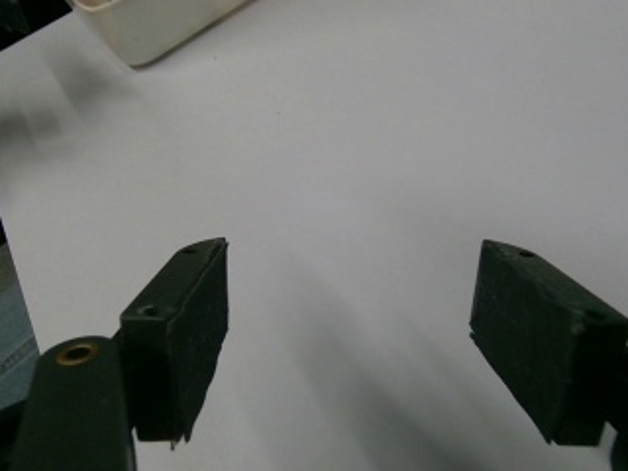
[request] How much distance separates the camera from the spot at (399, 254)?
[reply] 15.2cm.
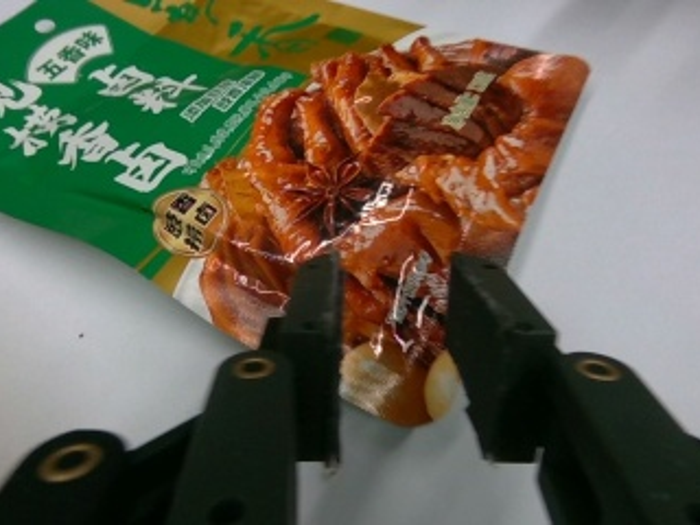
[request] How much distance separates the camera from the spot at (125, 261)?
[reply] 14.9cm.
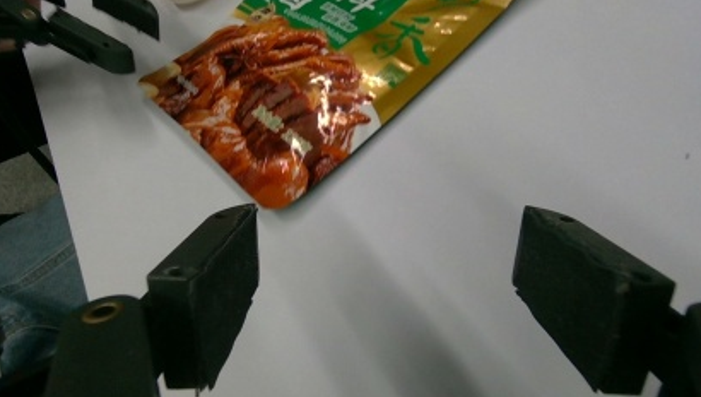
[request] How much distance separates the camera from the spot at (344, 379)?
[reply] 13.4cm.
